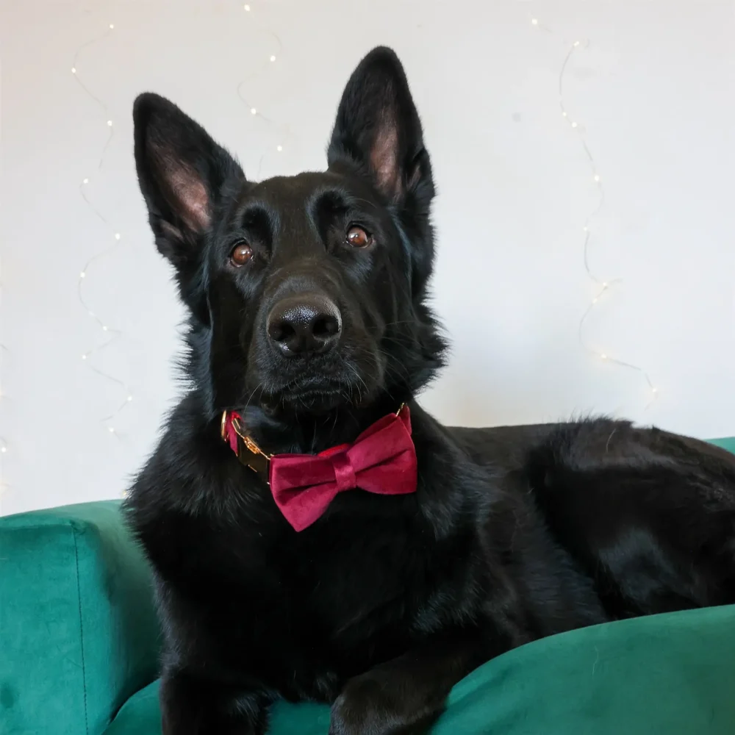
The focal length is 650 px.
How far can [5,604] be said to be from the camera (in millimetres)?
1148

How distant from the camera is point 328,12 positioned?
2.52 m

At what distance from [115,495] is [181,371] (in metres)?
1.48

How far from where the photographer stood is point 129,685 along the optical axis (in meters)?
1.30

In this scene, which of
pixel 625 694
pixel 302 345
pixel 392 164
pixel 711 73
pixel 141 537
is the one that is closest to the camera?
pixel 625 694

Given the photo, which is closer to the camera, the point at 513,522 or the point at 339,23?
the point at 513,522

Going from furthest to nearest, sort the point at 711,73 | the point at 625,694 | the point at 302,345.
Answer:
the point at 711,73
the point at 302,345
the point at 625,694

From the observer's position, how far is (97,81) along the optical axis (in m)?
2.56

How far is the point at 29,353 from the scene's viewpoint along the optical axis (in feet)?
8.63

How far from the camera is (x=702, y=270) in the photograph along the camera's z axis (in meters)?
2.48

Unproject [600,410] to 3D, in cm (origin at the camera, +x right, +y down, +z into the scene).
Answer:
(93, 17, 257)

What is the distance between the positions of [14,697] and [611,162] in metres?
2.47

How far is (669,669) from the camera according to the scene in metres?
0.86

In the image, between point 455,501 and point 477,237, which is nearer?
point 455,501

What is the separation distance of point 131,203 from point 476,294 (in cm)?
142

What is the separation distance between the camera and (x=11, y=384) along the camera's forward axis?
2641 mm

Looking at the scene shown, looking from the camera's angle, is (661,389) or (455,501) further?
(661,389)

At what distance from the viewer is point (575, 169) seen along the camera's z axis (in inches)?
98.2

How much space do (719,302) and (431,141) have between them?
1.28 meters

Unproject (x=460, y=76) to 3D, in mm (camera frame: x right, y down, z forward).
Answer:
(359, -1124, 2492)

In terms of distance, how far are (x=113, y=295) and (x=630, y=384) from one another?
6.84 feet

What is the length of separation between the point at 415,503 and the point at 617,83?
1996 mm

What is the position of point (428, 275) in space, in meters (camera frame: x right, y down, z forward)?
(0.14, -0.22, 1.51)
